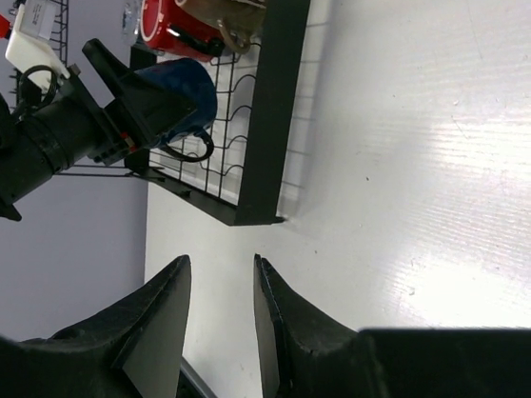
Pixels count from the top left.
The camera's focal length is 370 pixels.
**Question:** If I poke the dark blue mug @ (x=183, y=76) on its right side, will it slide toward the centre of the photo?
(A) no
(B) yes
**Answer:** (A)

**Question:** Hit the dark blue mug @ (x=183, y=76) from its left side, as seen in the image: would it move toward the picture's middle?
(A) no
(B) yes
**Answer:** (B)

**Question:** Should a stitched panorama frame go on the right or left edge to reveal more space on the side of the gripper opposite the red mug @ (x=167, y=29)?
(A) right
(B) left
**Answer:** (A)

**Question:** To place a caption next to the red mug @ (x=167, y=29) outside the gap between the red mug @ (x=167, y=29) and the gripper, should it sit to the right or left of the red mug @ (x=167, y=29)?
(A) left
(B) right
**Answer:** (A)

